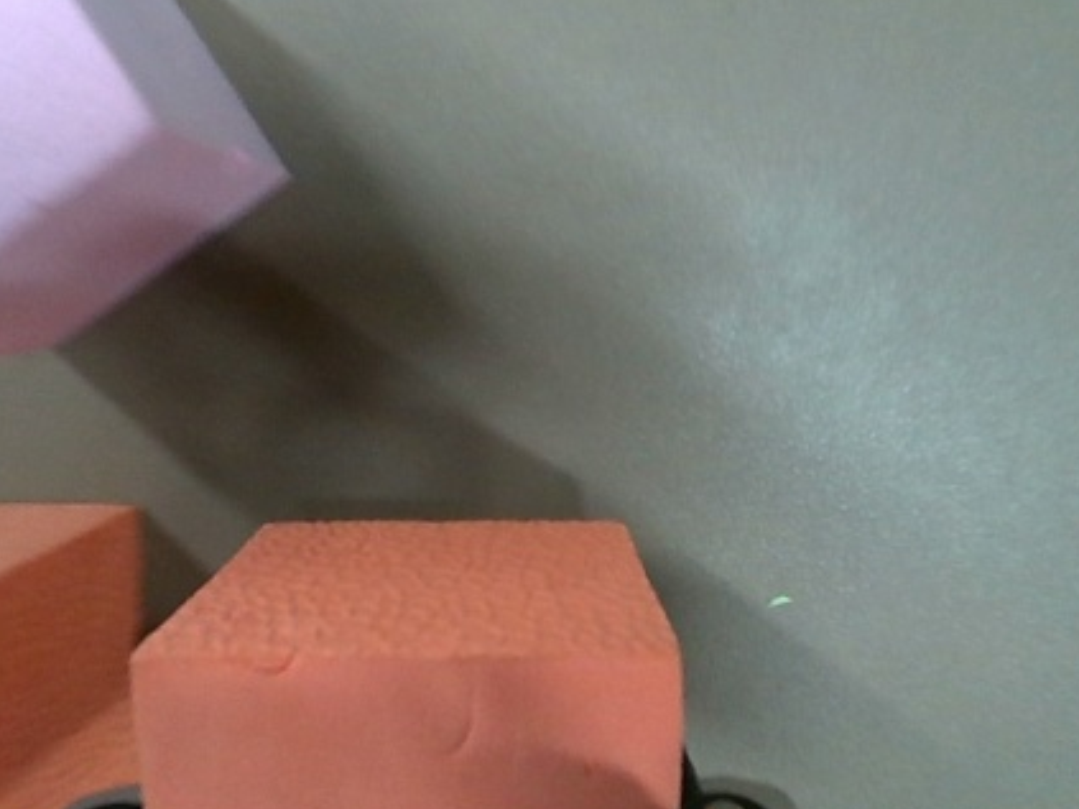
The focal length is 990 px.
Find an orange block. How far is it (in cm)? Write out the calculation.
Position in the image: (409, 726)
Opposite edges: (141, 745), (682, 745)
Apparent span = 682 - 141 = 541 px
Actual span ≈ 6.1 cm
Depth = focal length * actual span / apparent span = 990 * 6.1 / 541 = 11.2 cm
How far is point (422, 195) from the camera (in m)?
0.181
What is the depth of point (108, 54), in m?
0.122
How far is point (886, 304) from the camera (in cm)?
17.6
